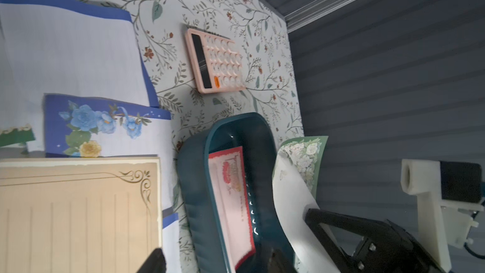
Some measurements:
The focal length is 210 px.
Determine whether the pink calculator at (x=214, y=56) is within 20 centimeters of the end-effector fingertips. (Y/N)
N.
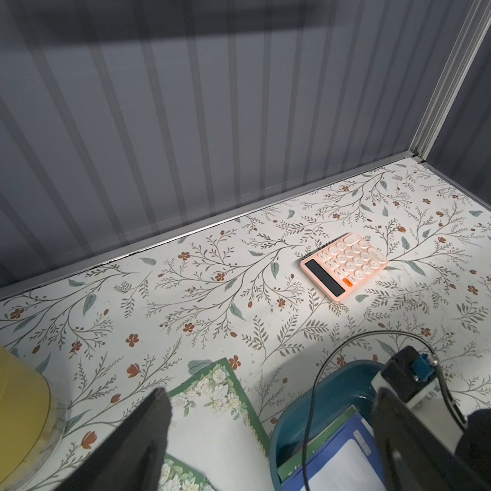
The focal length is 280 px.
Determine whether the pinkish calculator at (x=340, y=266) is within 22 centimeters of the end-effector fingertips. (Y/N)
N.
